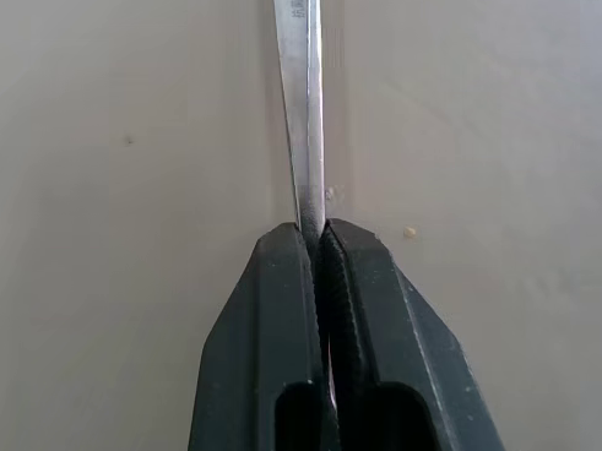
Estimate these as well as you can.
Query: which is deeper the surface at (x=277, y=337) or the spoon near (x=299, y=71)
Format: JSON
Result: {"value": "spoon near (x=299, y=71)"}
